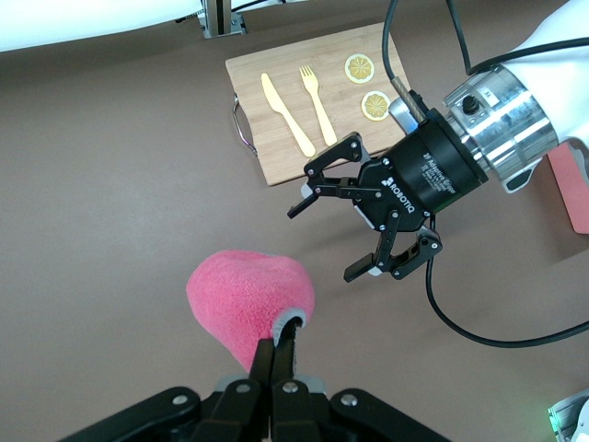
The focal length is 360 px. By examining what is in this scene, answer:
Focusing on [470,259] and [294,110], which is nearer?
[294,110]

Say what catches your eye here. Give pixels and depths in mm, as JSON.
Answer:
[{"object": "cloth", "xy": [244, 295], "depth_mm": 176}]

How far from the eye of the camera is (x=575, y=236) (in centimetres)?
77.3

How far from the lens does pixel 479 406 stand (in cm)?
70.3

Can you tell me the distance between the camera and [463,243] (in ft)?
2.363

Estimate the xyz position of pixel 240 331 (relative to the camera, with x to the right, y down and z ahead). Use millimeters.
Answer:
(-27, 50, 167)

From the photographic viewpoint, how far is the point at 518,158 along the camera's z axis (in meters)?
0.324

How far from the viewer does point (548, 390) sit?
73.5 cm

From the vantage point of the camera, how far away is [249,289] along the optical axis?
0.178 meters

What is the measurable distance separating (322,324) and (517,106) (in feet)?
1.551

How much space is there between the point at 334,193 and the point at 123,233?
40.1 cm

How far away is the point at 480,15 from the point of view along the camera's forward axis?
766 millimetres

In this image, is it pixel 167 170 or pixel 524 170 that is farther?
pixel 167 170

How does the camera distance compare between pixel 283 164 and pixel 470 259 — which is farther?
pixel 470 259

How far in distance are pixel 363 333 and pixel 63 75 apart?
69.7 cm

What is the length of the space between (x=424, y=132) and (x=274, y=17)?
490 mm

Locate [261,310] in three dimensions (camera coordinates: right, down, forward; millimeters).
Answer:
(-17, 40, 167)

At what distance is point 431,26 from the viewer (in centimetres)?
74.1
